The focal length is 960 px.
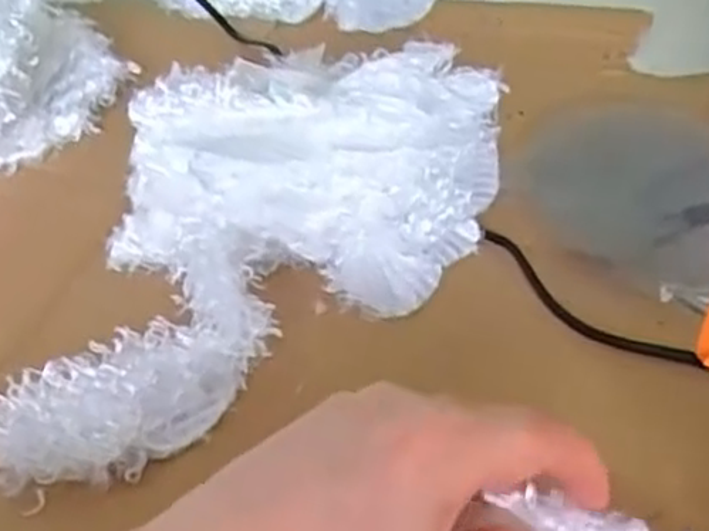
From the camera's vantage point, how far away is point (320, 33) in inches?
24.34

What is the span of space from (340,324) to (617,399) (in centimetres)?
11.6

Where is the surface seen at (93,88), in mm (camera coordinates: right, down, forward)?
(-152, -103, 557)

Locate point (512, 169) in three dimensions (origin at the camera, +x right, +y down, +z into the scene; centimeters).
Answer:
(7.7, -4.7, 47.3)

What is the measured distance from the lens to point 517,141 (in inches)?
19.58

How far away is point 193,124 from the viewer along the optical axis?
0.445m

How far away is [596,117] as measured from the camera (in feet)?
1.684

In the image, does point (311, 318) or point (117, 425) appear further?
point (311, 318)

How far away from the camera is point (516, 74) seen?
0.562 meters

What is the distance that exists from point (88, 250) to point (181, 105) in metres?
0.085

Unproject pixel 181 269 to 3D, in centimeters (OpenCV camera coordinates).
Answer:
(-7.3, 0.1, 40.1)

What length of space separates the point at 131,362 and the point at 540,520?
0.163m

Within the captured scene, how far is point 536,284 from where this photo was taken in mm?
416

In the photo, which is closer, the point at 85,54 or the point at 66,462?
the point at 66,462

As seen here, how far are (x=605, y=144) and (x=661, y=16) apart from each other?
149 millimetres

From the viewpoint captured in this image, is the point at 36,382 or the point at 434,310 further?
the point at 434,310

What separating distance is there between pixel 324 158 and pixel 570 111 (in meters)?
0.168

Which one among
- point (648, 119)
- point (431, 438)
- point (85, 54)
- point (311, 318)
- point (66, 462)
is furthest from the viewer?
point (85, 54)

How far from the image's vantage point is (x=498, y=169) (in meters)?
0.473

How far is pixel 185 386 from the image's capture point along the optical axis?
367 mm

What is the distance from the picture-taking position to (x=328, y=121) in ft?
1.415

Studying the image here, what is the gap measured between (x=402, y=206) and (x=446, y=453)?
171mm

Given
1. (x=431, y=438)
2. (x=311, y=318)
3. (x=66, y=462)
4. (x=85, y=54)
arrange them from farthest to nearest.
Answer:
(x=85, y=54) > (x=311, y=318) > (x=66, y=462) > (x=431, y=438)
